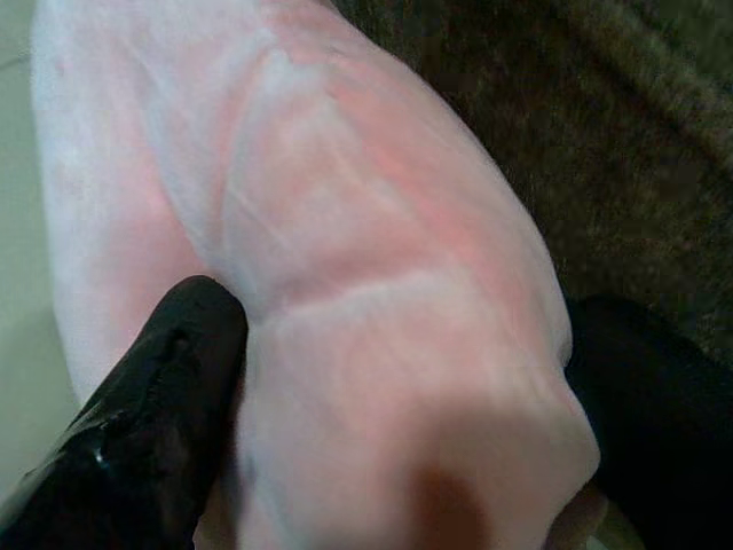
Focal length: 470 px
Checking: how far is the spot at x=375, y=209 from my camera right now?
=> 6.2cm
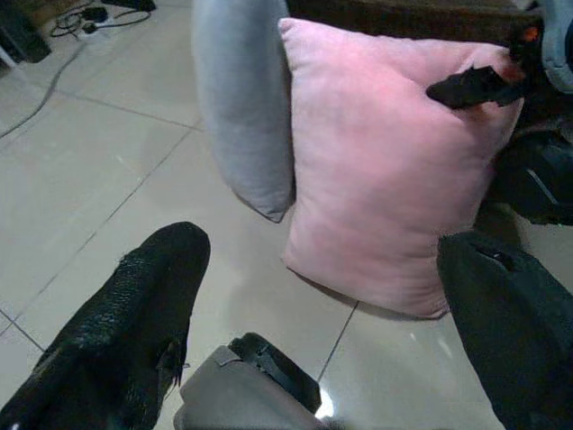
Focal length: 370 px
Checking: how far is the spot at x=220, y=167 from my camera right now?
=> 71.1cm
